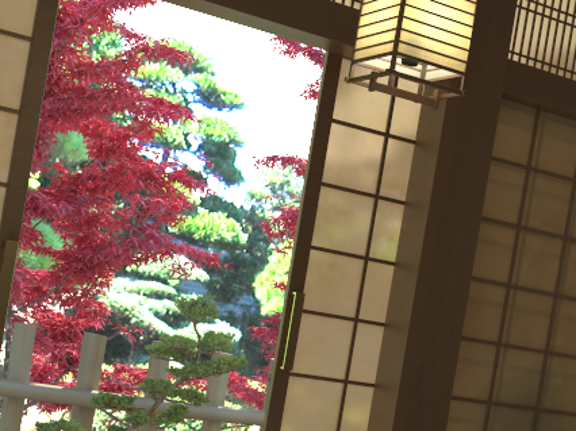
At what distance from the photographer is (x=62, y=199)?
25.4ft

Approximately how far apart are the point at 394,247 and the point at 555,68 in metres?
1.05

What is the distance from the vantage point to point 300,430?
15.3 feet

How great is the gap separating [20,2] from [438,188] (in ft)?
5.46

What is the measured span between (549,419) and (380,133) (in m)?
1.44

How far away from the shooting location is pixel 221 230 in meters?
11.1

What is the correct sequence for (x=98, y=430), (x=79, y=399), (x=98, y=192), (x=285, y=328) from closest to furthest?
(x=285, y=328), (x=79, y=399), (x=98, y=192), (x=98, y=430)

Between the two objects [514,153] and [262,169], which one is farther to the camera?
[262,169]

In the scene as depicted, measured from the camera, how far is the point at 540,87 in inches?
194

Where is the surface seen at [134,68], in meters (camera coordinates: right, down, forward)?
(-0.83, -0.80, 6.82)

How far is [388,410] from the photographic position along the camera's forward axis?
15.3 feet

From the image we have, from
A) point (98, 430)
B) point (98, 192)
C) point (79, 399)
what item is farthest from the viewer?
point (98, 430)

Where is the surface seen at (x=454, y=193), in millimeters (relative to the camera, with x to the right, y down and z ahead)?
(660, -86, 4734)

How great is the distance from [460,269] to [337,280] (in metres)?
0.49

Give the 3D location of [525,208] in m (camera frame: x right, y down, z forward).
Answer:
(1.00, -0.03, 5.00)

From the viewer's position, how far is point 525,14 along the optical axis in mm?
4993

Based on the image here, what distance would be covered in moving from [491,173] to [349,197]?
62cm

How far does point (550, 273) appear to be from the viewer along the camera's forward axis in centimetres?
506

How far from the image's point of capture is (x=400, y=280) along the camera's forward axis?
15.6 feet

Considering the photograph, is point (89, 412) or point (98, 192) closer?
point (89, 412)

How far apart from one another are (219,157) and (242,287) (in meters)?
1.19

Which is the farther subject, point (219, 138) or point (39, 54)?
point (219, 138)

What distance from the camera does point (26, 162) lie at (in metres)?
4.21
